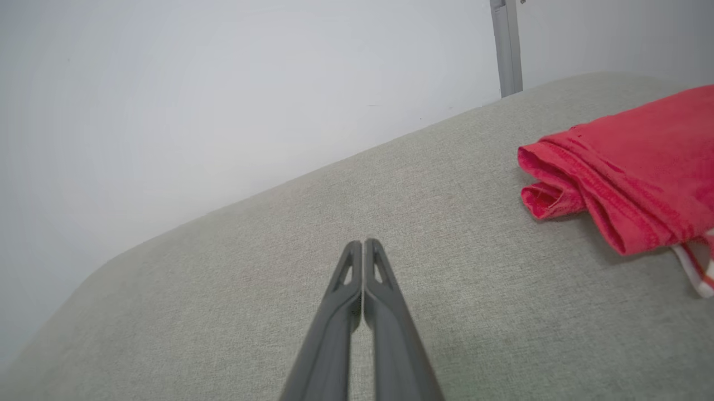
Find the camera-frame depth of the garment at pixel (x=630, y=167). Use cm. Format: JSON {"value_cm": 16.7}
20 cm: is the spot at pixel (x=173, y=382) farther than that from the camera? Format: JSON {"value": true}
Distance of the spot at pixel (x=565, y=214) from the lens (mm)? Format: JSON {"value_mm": 199}
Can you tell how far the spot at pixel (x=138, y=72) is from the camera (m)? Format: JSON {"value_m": 0.544}
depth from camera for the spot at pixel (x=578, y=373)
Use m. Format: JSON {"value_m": 0.136}
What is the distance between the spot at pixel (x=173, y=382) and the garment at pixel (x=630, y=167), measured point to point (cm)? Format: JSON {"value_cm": 38.8}
